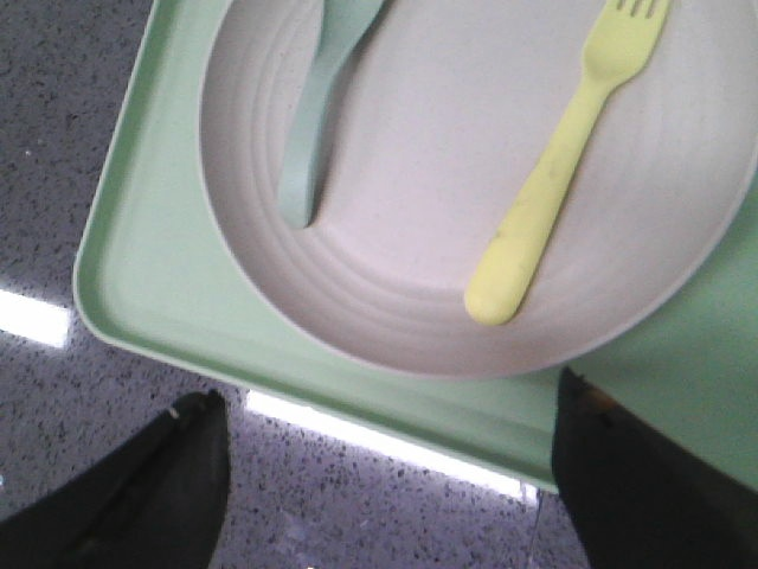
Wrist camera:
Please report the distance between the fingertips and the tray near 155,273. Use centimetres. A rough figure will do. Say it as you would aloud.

Twenty-one centimetres

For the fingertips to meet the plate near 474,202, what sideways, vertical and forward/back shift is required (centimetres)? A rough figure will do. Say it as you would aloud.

Four centimetres to the right, then one centimetre up, then fifteen centimetres forward

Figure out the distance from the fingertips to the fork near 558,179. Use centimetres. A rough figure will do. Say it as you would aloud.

Sixteen centimetres

